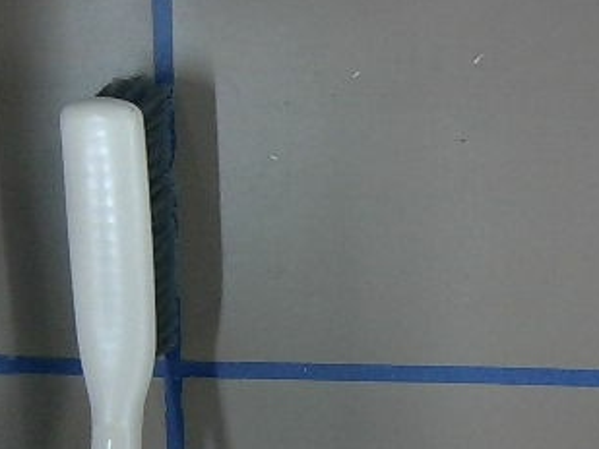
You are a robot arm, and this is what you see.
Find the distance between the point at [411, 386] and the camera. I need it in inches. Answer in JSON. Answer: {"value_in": 19.5}
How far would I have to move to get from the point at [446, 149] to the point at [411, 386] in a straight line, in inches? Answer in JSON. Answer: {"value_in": 5.2}
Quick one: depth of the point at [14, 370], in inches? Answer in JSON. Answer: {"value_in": 20.6}
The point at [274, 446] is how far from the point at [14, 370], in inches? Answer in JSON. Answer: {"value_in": 5.8}
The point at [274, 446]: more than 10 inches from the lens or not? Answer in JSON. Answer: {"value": true}
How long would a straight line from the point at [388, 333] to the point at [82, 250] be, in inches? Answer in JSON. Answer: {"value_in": 6.4}
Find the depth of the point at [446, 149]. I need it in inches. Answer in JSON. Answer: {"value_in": 17.9}
